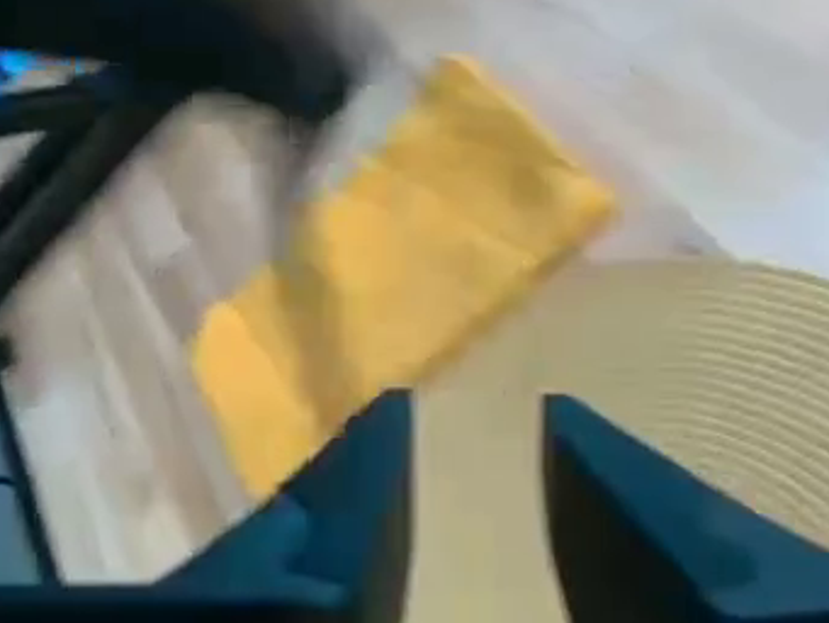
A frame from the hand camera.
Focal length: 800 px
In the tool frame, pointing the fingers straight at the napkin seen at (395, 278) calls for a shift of 0.02 meters left and 0.08 meters down.
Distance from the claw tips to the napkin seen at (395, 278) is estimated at 0.29 meters.
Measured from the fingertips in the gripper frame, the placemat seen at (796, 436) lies 0.13 meters right, 0.10 meters down and 0.16 meters forward.
